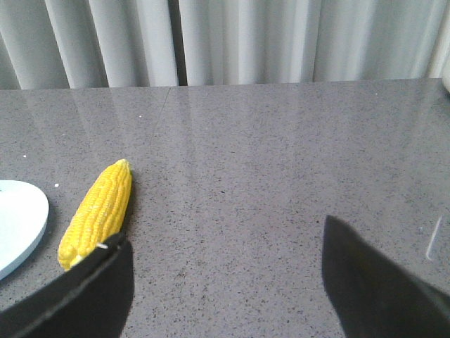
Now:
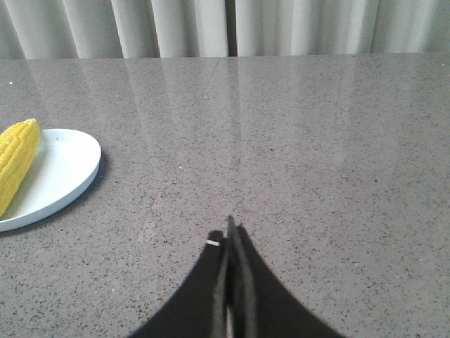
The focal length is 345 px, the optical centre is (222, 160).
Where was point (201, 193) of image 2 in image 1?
[154, 246]
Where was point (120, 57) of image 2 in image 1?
[66, 87]
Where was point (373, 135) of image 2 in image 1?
[315, 172]
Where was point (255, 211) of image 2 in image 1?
[207, 263]
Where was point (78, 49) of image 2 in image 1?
[19, 78]
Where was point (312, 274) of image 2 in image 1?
[261, 328]
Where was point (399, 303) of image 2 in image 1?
out of view
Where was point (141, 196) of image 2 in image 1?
hidden
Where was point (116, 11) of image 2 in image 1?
[60, 42]
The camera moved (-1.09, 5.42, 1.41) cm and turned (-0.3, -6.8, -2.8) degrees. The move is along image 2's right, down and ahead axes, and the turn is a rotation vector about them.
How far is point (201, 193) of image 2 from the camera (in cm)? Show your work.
Same point in image 1: (154, 246)
Lens distortion: small
Without the rotation = (154, 246) rotated by (0.3, 6.8, 2.8) degrees = (192, 240)
Parallax in y = 240 − 193 = 47 px
Pixels from centre = 240 − 160 = 80 px
Depth = (focal length × move down − pixels from centre × move ahead) / parallax = (345 × 5.42 − 80 × 1.41) / 47 = (1869.9 − 112.8) / 47 = 1757.1 / 47 = 37.4 cm
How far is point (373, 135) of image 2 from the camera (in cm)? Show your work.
Same point in image 1: (315, 172)
Lens distortion: small
Without the rotation = (315, 172) rotated by (0.3, 6.8, 2.8) degrees = (360, 176)
Parallax in y = 176 − 135 = 41 px
Pixels from centre = 176 − 160 = 16 px
Depth = (focal length × move down − pixels from centre × move ahead) / parallax = (345 × 5.42 − 16 × 1.41) / 41 = (1869.9 − 22.56) / 41 = 1847.34 / 41 = 45.1 cm
